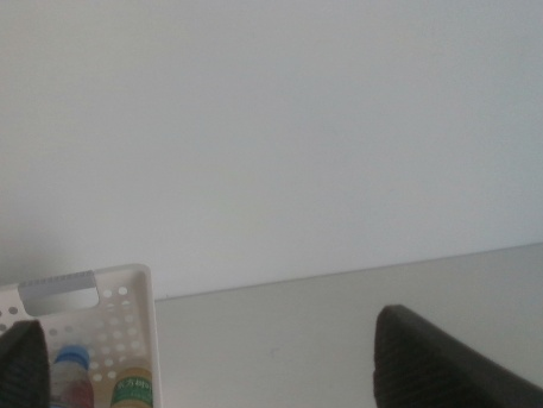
The bottle @ column 71, row 397 is located 36 centimeters from the end effector's fingertips.
Measured left/right from the fingertips, the blue cap @ column 74, row 352 sits 12 centimeters to the left.
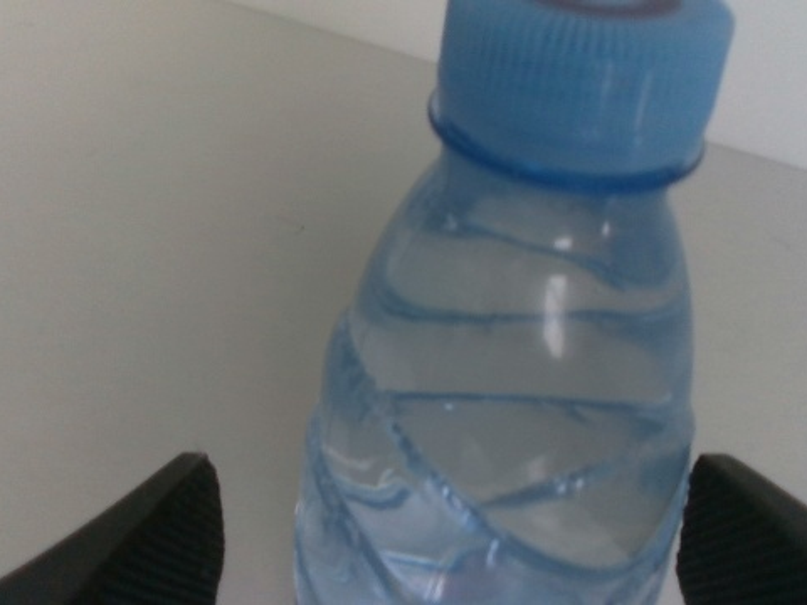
The bottle @ column 501, row 426 is located 14 centimeters from the end effector's fingertips.
Measured left/right from the fingertips, the blue cap @ column 575, row 98 sits 8 centimeters to the right.
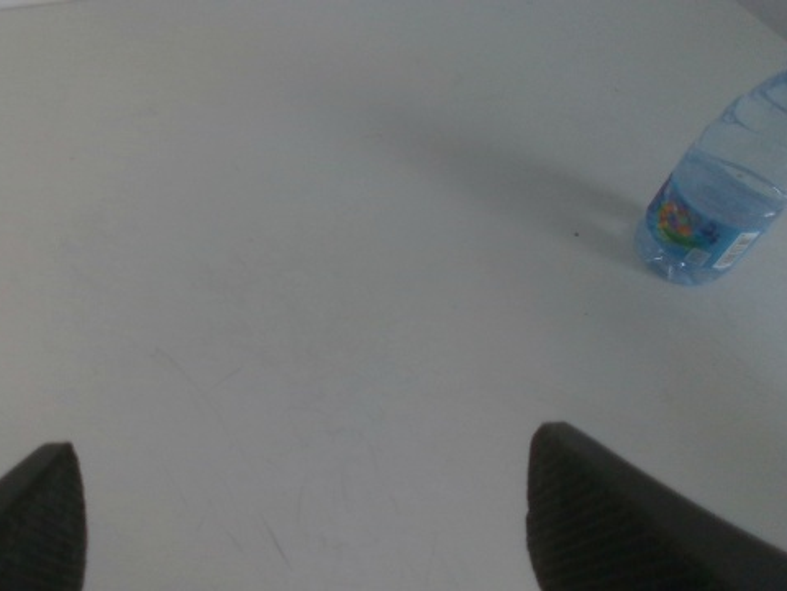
The bottle @ column 743, row 169 is located 39 centimeters from the end effector's fingertips.
